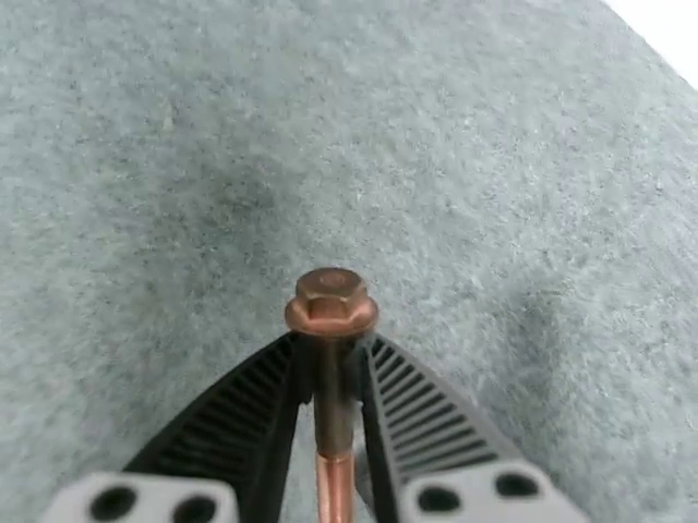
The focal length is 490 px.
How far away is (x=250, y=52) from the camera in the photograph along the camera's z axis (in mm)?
333

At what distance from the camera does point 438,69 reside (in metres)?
0.357

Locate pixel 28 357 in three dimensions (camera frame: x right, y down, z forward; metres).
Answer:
(-0.154, 0.046, 0.237)

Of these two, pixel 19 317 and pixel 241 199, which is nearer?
pixel 19 317

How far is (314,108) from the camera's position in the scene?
0.324m

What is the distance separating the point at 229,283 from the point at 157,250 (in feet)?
0.142

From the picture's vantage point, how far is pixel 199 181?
28.8cm

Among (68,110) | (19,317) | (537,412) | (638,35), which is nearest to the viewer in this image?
(19,317)

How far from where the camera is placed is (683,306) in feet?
1.022

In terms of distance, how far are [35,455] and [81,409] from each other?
0.086 feet

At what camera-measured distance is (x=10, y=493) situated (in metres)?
0.214

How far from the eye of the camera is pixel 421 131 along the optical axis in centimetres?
33.2

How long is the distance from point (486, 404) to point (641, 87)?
29.0cm

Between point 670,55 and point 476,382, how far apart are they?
33.8cm

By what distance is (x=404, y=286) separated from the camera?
0.933ft

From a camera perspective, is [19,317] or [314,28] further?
[314,28]

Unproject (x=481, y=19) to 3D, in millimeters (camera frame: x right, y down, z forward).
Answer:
(104, -190, 386)

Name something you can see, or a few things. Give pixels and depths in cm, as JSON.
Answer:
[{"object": "copper bolt", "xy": [329, 308], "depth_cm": 12.0}]
